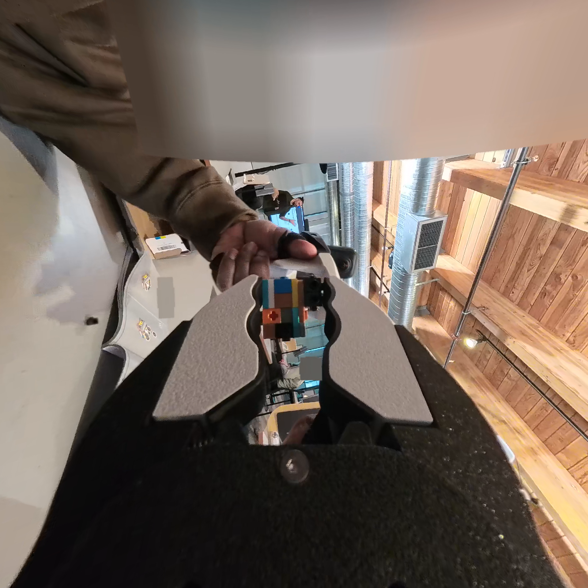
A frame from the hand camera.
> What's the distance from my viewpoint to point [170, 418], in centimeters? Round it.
6 cm
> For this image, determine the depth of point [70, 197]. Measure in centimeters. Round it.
32 cm
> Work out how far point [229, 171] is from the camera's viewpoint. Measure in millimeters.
2410 mm
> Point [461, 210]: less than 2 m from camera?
No
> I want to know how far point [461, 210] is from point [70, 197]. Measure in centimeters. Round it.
383 cm
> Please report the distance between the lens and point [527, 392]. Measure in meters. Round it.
2.76 m
